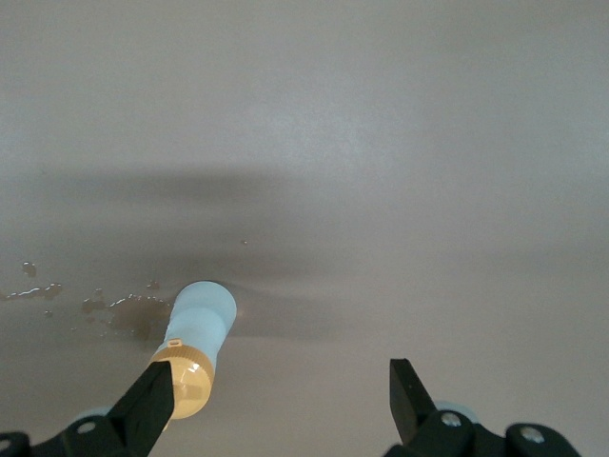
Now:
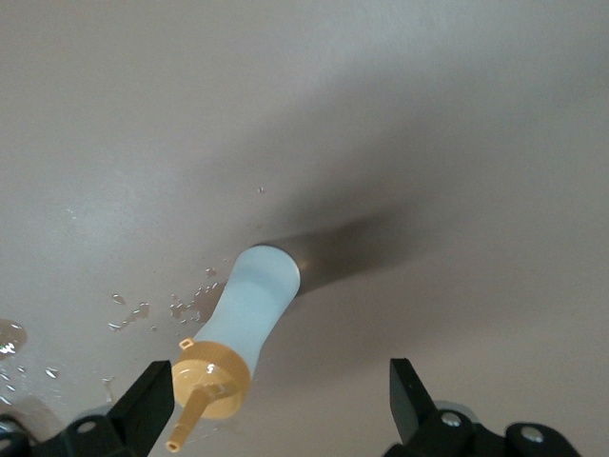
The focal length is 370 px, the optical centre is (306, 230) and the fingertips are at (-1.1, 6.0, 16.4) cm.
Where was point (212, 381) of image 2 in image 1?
[193, 382]
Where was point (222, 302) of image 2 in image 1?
[188, 317]
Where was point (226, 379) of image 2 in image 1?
[206, 384]
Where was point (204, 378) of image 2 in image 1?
[185, 376]
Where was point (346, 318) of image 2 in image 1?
[250, 370]
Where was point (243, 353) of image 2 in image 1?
[213, 367]
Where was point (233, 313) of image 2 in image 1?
[205, 330]
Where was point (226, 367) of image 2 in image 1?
[207, 374]
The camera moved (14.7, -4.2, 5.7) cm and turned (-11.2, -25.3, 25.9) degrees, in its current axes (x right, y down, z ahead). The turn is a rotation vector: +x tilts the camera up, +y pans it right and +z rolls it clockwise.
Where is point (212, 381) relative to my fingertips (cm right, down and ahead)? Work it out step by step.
Match in image 1: (193, 382)
Lens distortion: small
With the camera's turn undone = (193, 382) rotated by (11.2, 25.3, -25.9) degrees = (414, 300)
Shift in x = 414 - 212 = 202 px
Pixels from centre = 414 - 306 = 108 px
Depth = (focal length × move right - pixels from centre × move ahead) / shift = (370 × 14.7 - 108 × 5.7) / 202 = (5439 - 615.6) / 202 = 4823.4 / 202 = 23.9 cm
Right of the camera = (x - centre x) × depth / focal length = (212 - 306) × 23.9 / 370 = -6.1 cm
Down from the camera = (y - centre y) × depth / focal length = (381 - 230) × 23.9 / 370 = 9.8 cm
From the fingertips = (right, down, depth) - fingertips = (-6.1, 9.8, 23.9) - (-1.1, 6.0, 16.4) = (-5.0, 3.8, 7.5) cm
Is that point where the fingertips would close? no
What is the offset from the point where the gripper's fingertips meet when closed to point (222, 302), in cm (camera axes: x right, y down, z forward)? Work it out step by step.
Match in image 1: (188, 317)
Lens distortion: small
With the camera's turn undone = (188, 317) rotated by (11.2, 25.3, -25.9) degrees = (383, 248)
Shift in x = 383 - 222 = 161 px
Pixels from centre = 383 - 306 = 77 px
Depth = (focal length × move right - pixels from centre × move ahead) / shift = (370 × 14.7 - 77 × 5.7) / 161 = (5439 - 438.9) / 161 = 5000.1 / 161 = 31.1 cm
Right of the camera = (x - centre x) × depth / focal length = (222 - 306) × 31.1 / 370 = -7.1 cm
Down from the camera = (y - centre y) × depth / focal length = (302 - 230) × 31.1 / 370 = 6.1 cm
From the fingertips = (right, down, depth) - fingertips = (-7.1, 6.1, 31.1) - (-1.1, 6.0, 16.4) = (-6.0, 0.1, 14.7) cm
Is that point where the fingertips would close? no
